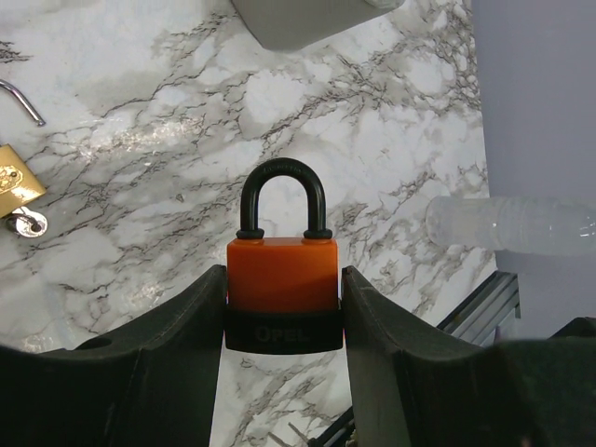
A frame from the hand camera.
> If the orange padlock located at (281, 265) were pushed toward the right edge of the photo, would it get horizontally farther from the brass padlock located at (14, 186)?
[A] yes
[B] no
A
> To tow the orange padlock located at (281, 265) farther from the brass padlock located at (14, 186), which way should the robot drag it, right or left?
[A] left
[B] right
B
